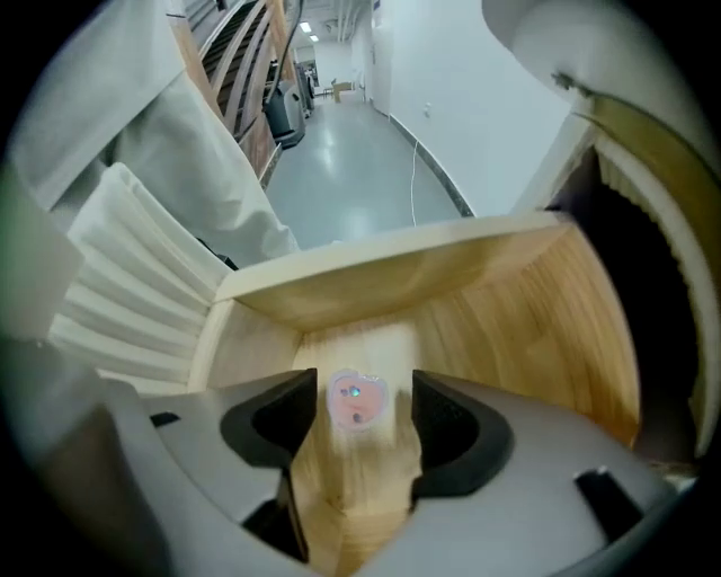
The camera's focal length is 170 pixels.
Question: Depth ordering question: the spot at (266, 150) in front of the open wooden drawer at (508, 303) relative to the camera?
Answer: no

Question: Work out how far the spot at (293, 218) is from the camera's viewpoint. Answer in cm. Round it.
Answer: 103

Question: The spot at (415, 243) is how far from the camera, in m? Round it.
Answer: 0.08

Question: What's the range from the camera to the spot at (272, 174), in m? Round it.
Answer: 1.29

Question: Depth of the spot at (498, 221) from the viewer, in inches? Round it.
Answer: 3

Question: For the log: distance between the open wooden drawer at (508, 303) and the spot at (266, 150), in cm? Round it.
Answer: 192

